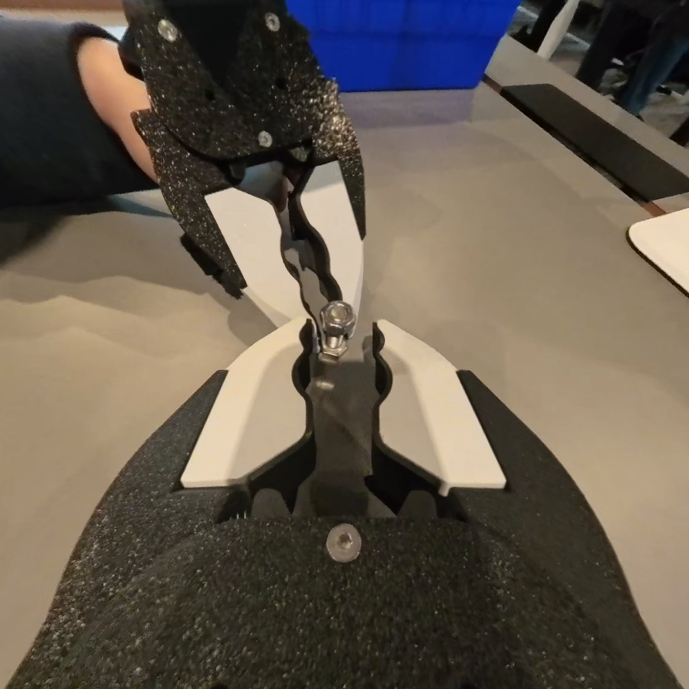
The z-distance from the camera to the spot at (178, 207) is 4.6 inches.
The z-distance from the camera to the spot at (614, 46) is 56.6 inches.
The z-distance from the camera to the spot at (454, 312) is 7.9 inches.
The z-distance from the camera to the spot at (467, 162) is 11.7 inches.
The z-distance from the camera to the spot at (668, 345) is 8.1 inches.
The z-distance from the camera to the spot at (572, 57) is 104.1 inches.
